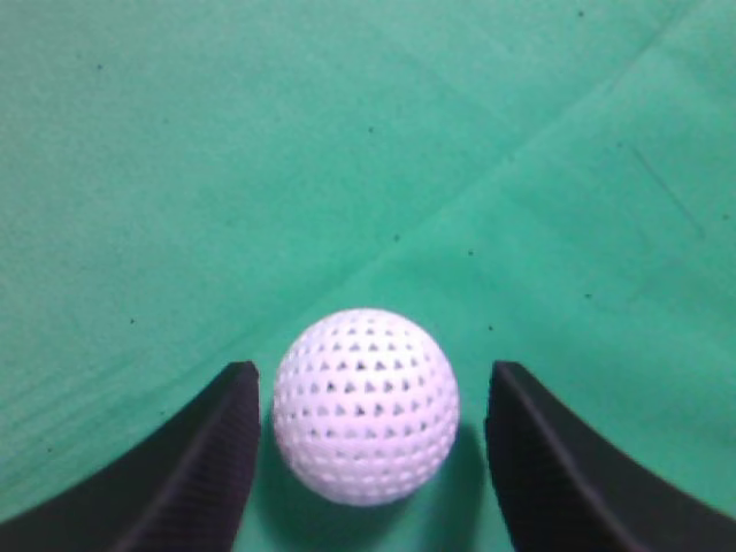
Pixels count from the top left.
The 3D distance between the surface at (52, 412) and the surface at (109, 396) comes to 1.5 centimetres.
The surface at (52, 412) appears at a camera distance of 14.4 centimetres.
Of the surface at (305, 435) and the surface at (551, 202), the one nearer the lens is the surface at (305, 435).
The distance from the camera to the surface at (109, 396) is 14.4 centimetres.
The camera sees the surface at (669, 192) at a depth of 15.0 centimetres.
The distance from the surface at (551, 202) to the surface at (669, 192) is 3.1 centimetres.
